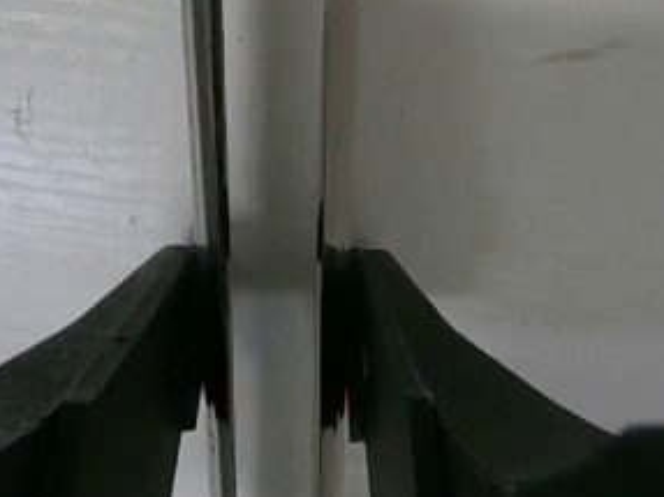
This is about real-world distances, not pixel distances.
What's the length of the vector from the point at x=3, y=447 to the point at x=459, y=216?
0.091 metres
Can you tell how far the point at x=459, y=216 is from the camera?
0.147 metres
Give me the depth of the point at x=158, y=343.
0.120 metres
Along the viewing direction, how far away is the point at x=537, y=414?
0.084 metres
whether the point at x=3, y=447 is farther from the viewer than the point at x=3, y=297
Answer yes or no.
no
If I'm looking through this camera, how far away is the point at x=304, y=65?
0.135 metres
